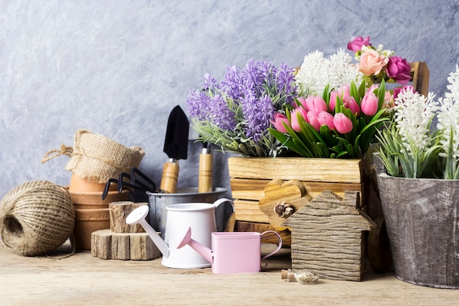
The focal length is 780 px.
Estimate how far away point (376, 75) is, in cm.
110.0
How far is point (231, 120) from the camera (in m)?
1.05
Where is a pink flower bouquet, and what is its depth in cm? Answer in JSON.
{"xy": [332, 121], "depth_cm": 99.1}
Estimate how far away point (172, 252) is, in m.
1.04
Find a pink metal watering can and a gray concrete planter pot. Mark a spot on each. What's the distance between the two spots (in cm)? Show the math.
Pink metal watering can: at (232, 251), depth ≈ 99.6 cm
Gray concrete planter pot: at (421, 228), depth ≈ 92.3 cm
Gap in the image plane ≈ 22.5 cm
Depth gap = 99.6 − 92.3 = 7.3 cm
Distance = √(gap in the image plane² + depth gap²) = √(22.5² + 7.3²) = 23.7 cm
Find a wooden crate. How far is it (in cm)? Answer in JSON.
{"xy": [288, 170], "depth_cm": 103.7}
